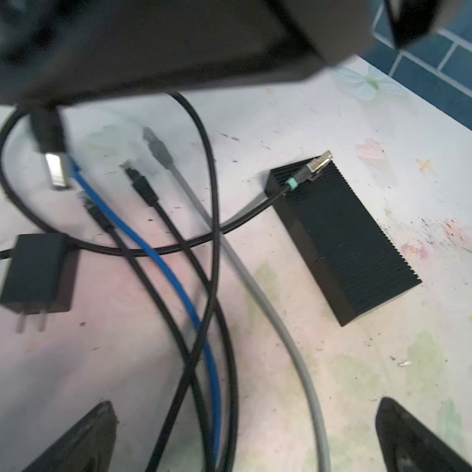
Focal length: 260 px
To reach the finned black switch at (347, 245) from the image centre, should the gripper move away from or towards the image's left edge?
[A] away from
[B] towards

A

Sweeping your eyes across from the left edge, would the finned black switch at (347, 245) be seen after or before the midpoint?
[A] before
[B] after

B

